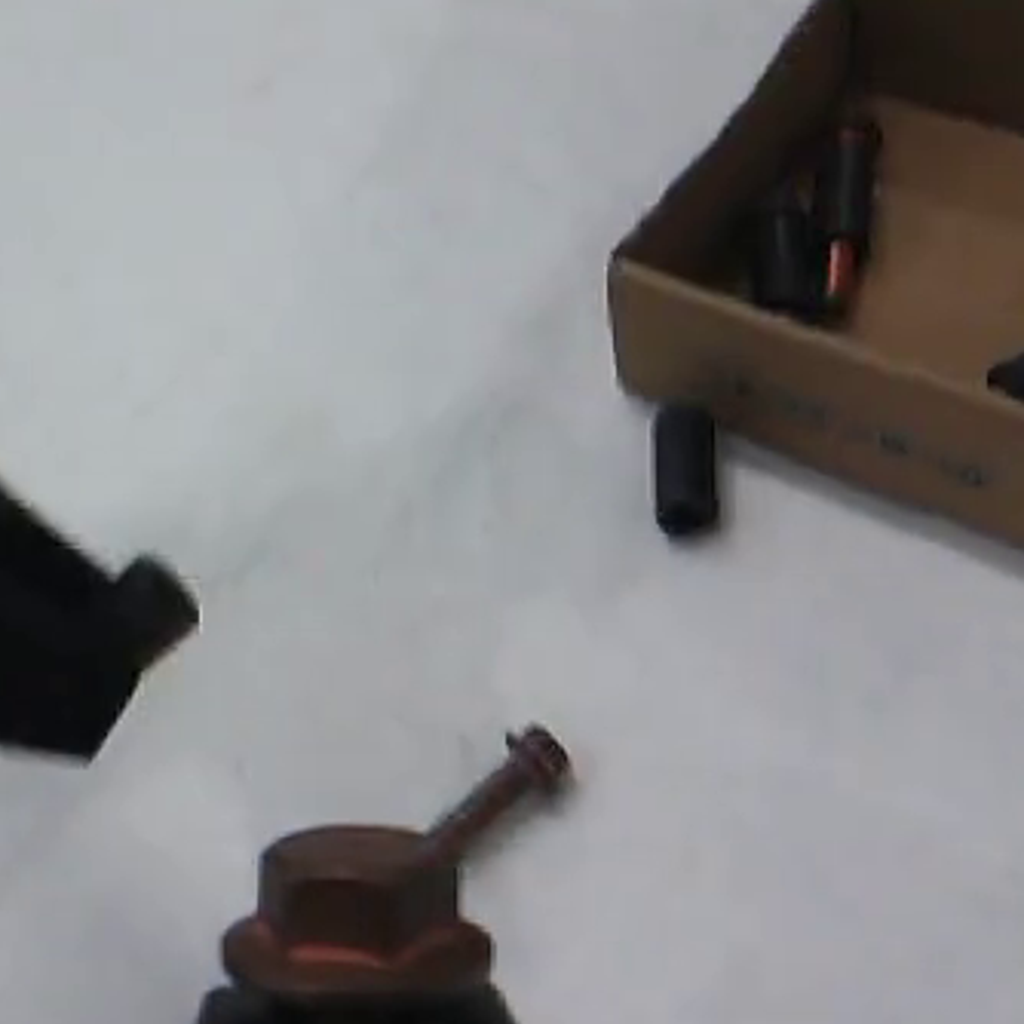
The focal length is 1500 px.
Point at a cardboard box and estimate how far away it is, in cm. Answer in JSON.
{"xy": [878, 452], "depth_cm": 40.8}
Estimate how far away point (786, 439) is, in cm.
43.0
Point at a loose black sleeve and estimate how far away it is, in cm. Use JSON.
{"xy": [682, 464], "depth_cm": 42.2}
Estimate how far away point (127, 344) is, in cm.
51.6
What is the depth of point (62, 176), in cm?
56.7
